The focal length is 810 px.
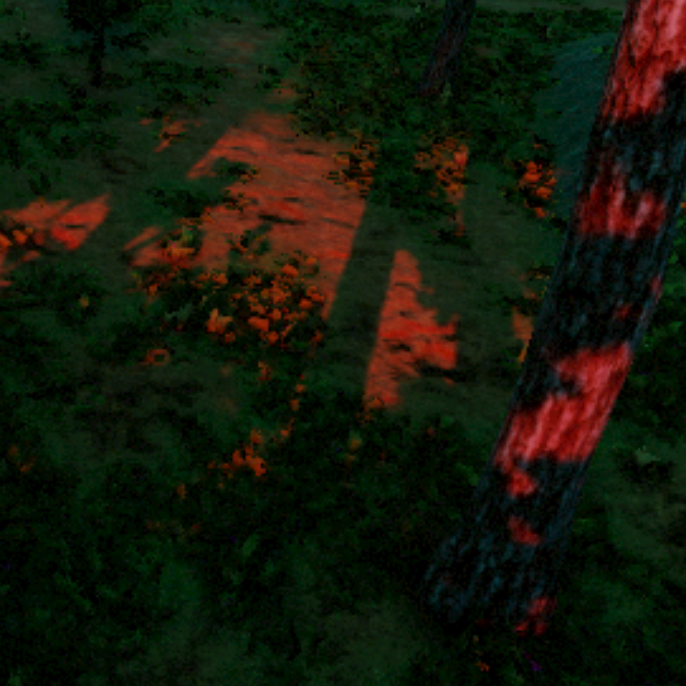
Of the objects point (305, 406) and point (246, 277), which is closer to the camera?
point (305, 406)

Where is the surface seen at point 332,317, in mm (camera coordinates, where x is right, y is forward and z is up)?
(-207, 12231, 414)

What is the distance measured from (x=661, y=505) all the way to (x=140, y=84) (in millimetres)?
13173

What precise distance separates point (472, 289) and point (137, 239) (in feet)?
17.6

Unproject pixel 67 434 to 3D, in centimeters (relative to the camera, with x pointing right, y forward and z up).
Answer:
(-315, 908, -104)

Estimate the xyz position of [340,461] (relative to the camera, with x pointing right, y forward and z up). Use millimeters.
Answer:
(-106, 9767, -1297)

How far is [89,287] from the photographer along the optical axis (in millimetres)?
11234

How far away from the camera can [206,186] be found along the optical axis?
47.5 ft

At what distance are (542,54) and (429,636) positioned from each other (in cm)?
1746

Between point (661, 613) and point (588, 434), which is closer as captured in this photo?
point (588, 434)

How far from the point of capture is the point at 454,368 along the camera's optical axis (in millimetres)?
11881

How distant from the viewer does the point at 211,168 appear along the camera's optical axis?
49.6ft

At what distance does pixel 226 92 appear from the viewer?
1811 centimetres

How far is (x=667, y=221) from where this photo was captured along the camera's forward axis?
20.5 ft

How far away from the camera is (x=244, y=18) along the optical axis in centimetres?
2267

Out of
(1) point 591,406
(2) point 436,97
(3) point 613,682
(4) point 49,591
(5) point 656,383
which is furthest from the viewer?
(2) point 436,97

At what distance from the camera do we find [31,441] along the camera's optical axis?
8.70 meters

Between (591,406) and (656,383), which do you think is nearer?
(591,406)

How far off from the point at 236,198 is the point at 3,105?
5395mm

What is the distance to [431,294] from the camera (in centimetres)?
1323

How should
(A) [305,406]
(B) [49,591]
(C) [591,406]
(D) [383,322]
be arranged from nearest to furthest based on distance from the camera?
(C) [591,406] → (B) [49,591] → (A) [305,406] → (D) [383,322]

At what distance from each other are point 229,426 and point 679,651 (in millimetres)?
4712

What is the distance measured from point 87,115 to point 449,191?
733cm
